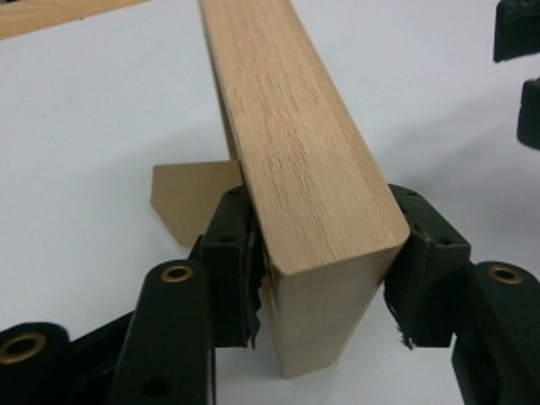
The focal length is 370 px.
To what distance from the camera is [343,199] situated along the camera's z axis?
0.223 feet

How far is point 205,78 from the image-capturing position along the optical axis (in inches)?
11.12

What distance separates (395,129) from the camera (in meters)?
0.261

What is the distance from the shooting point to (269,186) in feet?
0.230

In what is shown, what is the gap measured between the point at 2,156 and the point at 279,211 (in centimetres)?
23.4

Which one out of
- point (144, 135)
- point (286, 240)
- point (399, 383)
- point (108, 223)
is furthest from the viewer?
point (144, 135)

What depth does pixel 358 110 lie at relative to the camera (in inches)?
10.62

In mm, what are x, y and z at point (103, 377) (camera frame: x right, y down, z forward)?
(-29, 30, 64)

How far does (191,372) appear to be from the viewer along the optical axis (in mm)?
50

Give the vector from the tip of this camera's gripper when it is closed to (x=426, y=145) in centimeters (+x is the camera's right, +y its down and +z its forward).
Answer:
(9.5, -4.2, 14.2)

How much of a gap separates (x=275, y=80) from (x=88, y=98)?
22.4 centimetres

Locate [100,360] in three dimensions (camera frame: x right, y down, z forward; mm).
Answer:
(-30, 28, 66)

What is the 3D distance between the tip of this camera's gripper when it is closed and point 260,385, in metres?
0.097

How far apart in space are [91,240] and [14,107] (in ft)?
0.420

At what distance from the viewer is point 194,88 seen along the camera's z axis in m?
0.275

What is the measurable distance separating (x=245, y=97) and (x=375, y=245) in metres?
0.044

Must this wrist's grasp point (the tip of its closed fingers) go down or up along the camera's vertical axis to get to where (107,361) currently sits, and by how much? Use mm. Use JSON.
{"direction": "down", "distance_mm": 27}

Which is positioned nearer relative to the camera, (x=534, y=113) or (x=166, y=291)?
(x=166, y=291)

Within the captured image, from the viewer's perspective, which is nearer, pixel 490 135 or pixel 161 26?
pixel 490 135

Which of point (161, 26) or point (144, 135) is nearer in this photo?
point (144, 135)

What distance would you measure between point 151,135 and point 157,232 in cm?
7.5

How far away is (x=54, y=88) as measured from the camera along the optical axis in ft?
0.876

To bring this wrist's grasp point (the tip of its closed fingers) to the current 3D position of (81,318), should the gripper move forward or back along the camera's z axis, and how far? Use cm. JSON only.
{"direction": "forward", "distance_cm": 6.6}

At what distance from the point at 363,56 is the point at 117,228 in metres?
0.240

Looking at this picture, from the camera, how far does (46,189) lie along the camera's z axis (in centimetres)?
21.8

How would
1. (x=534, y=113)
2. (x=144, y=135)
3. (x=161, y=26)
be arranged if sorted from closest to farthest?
(x=534, y=113), (x=144, y=135), (x=161, y=26)

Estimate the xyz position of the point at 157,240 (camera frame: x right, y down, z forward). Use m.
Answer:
(-0.061, 0.021, 0.202)
